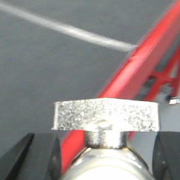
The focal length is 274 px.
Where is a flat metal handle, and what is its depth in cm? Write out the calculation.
Pixel: (106, 115)
Opposite edges: (53, 123), (159, 123)
Size in pixels = 159 - 53 = 106 px
Physical size ≈ 4.6 cm
Distance from the camera = focal length * physical size / size in pixels = 274 * 4.6 / 106 = 11.9 cm
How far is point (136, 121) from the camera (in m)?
0.116
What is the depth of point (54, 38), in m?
0.678
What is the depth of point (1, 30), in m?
0.712
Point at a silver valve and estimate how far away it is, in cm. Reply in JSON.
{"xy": [106, 178], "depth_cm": 9.5}
